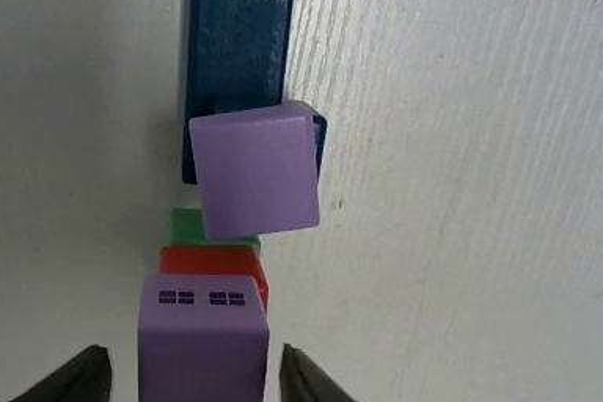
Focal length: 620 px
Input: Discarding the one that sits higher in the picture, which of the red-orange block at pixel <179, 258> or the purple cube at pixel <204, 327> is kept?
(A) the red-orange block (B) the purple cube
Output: B
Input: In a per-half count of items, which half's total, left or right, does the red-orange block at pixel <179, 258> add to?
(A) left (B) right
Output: A
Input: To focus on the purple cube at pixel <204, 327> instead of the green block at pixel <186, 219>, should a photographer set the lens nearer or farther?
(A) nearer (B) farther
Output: A
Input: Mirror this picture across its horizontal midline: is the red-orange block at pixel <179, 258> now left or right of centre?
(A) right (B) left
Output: B
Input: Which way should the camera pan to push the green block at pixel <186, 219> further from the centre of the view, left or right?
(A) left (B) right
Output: B
